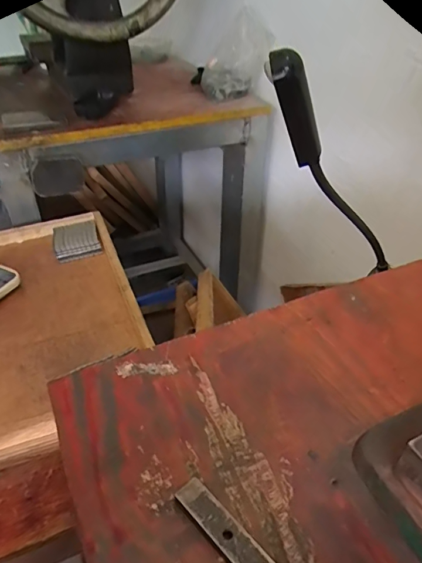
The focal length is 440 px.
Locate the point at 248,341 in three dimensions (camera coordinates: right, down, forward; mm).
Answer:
(28, 46, 330)

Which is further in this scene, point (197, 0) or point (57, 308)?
point (197, 0)

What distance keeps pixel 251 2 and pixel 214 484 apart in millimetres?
870

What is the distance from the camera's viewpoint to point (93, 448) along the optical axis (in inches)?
10.23

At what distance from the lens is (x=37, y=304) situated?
574 millimetres

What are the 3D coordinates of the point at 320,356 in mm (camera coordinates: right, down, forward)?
(80, 55, 319)

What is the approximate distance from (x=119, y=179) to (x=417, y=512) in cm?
139.7

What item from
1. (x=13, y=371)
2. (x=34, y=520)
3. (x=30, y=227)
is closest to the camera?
(x=34, y=520)

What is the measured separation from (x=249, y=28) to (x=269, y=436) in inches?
32.17

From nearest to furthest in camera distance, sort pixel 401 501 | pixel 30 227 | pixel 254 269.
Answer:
pixel 401 501 < pixel 30 227 < pixel 254 269

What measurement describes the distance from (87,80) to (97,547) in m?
0.77

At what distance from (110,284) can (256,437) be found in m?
0.38

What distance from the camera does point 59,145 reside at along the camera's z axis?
27.18 inches

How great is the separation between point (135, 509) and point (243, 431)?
77 mm

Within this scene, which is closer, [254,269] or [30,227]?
[30,227]

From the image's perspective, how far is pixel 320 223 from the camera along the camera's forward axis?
36.60 inches

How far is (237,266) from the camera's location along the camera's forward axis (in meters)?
1.06

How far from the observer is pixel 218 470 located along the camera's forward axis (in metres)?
0.25

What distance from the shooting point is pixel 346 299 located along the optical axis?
0.37m

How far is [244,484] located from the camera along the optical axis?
0.24 metres

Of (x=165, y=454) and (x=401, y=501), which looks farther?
(x=165, y=454)

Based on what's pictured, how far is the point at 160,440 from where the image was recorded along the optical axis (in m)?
0.27

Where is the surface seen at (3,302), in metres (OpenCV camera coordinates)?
(-0.278, 0.028, 0.585)
